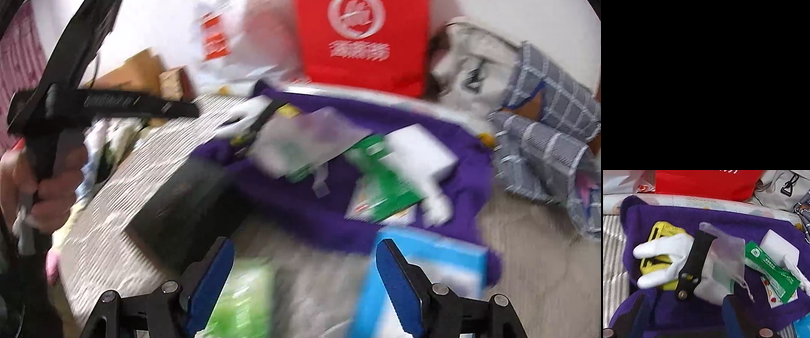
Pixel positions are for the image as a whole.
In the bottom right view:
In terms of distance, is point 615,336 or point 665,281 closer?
point 615,336

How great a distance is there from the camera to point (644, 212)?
0.901ft

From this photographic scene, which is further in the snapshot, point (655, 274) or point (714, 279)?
point (714, 279)

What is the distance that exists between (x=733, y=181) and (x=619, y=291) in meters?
0.307

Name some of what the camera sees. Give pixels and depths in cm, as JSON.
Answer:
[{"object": "white glove", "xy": [677, 248], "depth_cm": 20.8}]

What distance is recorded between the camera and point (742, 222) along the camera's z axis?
1.125 feet

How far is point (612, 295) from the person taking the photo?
0.711 ft

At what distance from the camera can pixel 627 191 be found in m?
0.297

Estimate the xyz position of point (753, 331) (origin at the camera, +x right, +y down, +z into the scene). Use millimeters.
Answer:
(24, 38, 81)

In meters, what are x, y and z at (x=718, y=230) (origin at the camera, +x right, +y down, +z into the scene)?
(0.022, -0.041, 0.321)

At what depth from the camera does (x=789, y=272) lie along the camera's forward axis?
30.5 centimetres

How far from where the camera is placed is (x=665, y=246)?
0.667 feet

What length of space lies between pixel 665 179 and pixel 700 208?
0.102m

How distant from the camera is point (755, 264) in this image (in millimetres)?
306

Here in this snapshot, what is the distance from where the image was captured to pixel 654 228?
0.901 feet

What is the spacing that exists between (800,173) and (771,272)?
26.9 cm

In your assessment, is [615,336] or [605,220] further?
[605,220]

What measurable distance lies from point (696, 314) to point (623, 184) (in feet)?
0.832
